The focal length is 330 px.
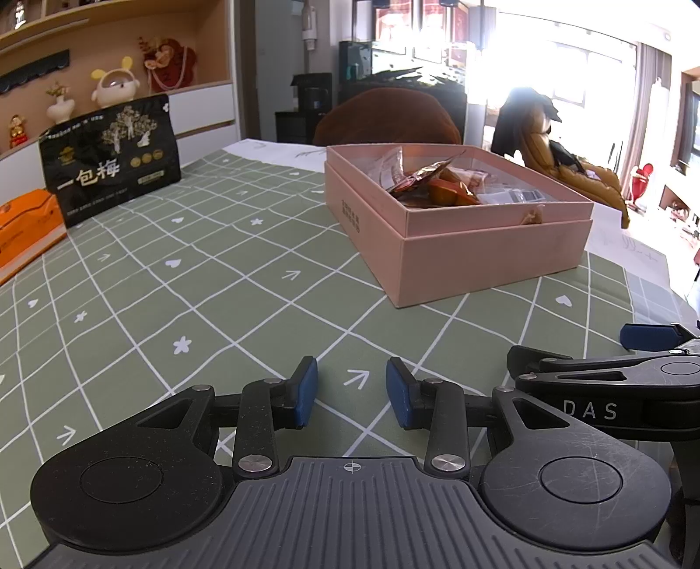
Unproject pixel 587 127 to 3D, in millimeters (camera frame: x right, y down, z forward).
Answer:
(3048, -2085, 2989)

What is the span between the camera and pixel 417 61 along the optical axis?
1.949m

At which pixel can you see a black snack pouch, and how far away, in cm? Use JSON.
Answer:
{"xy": [112, 162], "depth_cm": 38.3}

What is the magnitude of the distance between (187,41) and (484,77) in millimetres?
1779

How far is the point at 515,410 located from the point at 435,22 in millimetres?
3766

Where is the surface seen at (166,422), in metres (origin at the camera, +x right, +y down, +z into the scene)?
(-0.051, 0.036, 0.075)

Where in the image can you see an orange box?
(26, 230)

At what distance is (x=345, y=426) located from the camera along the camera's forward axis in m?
0.144

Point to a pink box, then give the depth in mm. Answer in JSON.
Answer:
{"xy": [495, 249], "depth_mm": 205}

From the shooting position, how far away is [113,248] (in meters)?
0.287

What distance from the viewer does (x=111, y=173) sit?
15.22 inches

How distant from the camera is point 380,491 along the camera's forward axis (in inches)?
2.08

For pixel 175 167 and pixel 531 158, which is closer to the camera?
pixel 175 167

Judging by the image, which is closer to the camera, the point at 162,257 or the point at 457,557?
the point at 457,557

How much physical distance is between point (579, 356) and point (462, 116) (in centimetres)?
192.1

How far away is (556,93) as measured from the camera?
3142mm

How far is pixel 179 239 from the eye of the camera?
0.299 meters

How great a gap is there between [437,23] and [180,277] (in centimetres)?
368.2

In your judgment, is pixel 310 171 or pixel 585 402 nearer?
pixel 585 402

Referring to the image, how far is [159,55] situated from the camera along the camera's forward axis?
3.348ft
